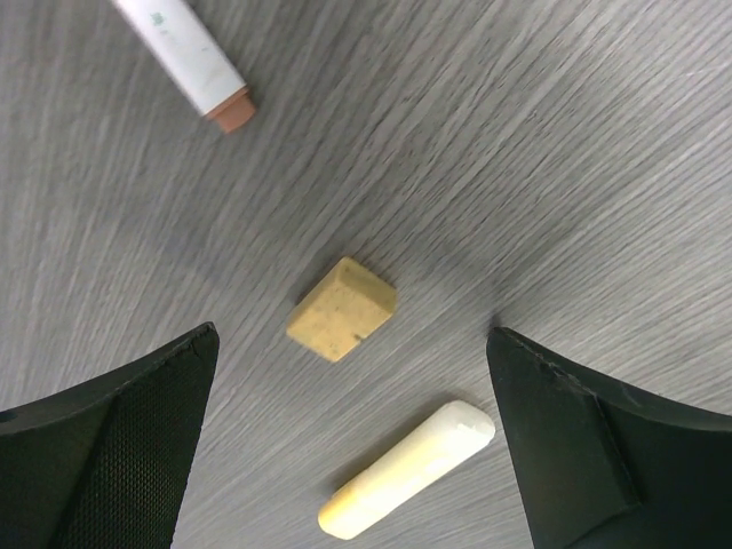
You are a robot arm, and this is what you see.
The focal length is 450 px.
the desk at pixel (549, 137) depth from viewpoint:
11 cm
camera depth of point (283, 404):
20 cm
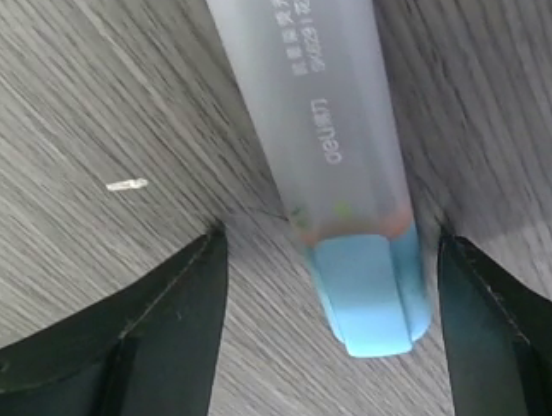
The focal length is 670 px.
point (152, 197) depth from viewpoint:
14 cm
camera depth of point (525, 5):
10 cm
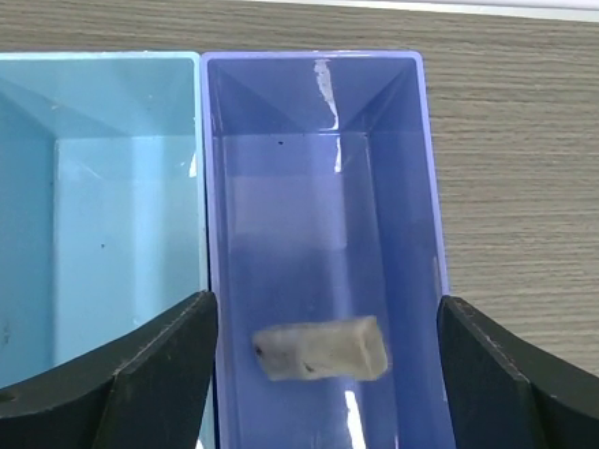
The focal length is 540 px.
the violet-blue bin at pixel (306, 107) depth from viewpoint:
22 cm
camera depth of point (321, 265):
24 cm
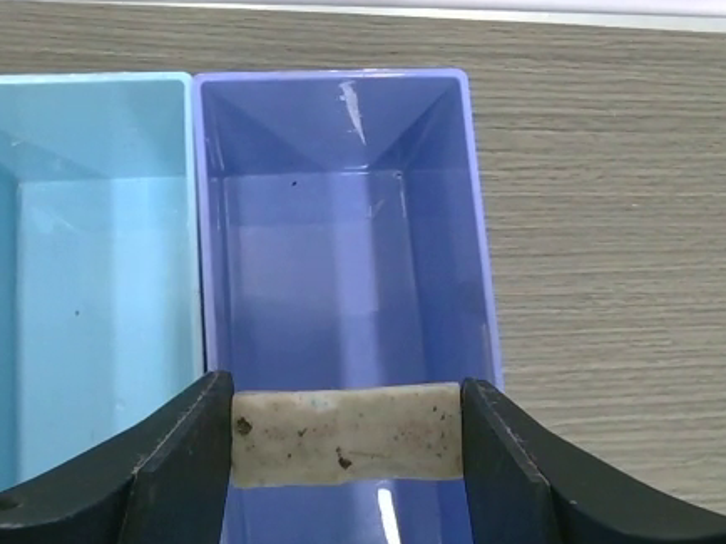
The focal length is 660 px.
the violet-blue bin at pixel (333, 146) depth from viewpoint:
22 cm
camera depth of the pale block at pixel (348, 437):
14 cm
